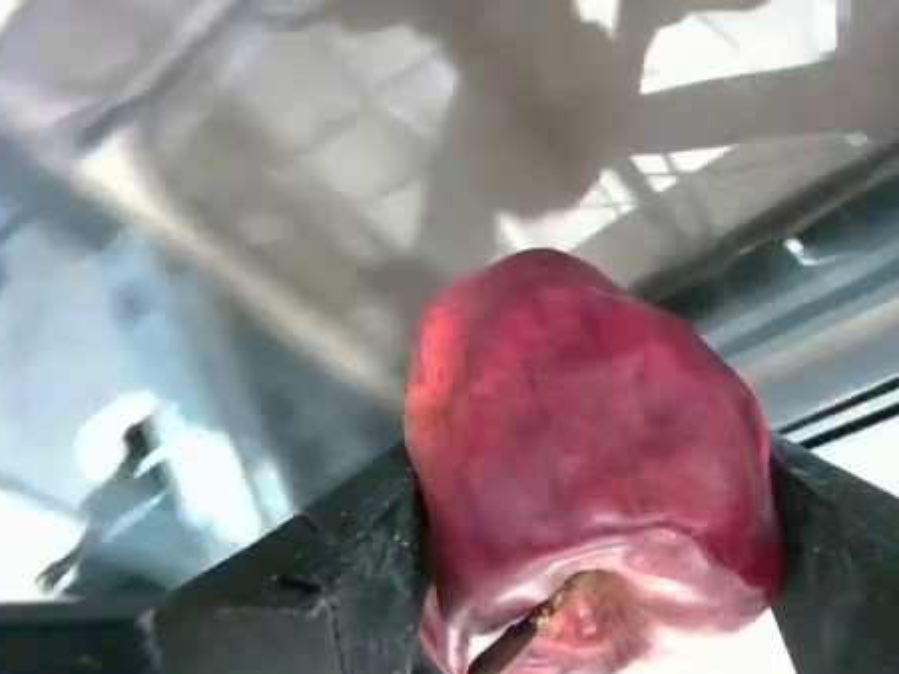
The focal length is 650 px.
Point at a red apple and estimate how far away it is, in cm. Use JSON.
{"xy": [587, 489], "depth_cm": 7.9}
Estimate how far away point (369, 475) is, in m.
0.087
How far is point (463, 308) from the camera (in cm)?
10.0
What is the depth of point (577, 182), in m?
0.161
